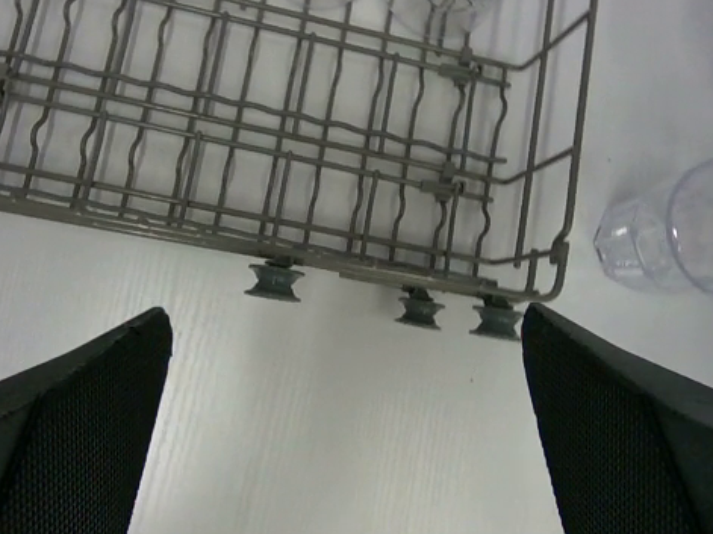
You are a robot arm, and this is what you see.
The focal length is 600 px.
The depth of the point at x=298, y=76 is 391 mm.
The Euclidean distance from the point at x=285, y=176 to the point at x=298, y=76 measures 71 mm.
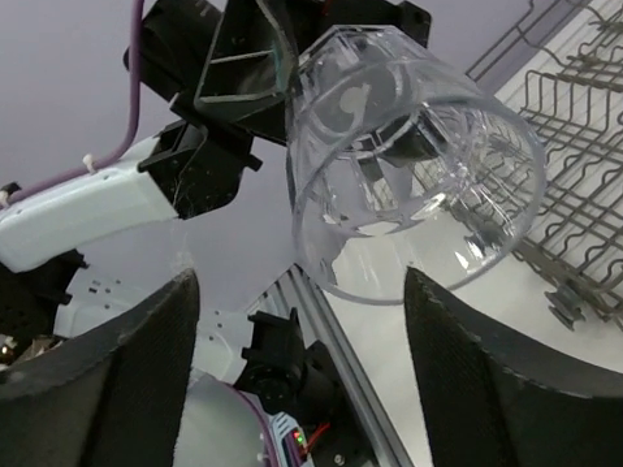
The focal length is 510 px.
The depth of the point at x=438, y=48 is 798 mm.
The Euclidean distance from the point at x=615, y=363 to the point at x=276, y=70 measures 396 mm.
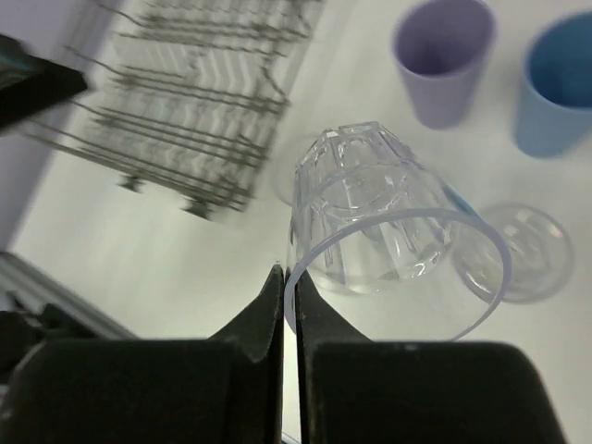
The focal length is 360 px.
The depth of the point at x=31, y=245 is 652 mm.
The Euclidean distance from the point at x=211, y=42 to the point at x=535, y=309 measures 588 mm.
